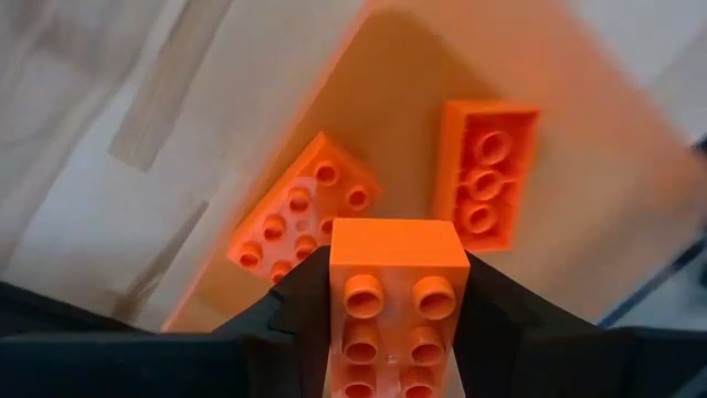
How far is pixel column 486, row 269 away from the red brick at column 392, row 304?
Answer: Approximately 2.5 centimeters
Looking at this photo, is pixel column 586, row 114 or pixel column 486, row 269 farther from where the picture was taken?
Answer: Pixel column 586, row 114
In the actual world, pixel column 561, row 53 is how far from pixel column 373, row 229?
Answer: Approximately 12.6 centimeters
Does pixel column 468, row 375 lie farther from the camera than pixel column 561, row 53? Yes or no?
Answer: No
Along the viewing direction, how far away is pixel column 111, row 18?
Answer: Approximately 12.4 centimeters
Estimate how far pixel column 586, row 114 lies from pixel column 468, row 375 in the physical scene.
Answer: Approximately 14.6 centimeters
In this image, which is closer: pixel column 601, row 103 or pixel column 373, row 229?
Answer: Pixel column 373, row 229
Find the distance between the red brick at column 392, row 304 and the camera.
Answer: Approximately 8.3 centimeters
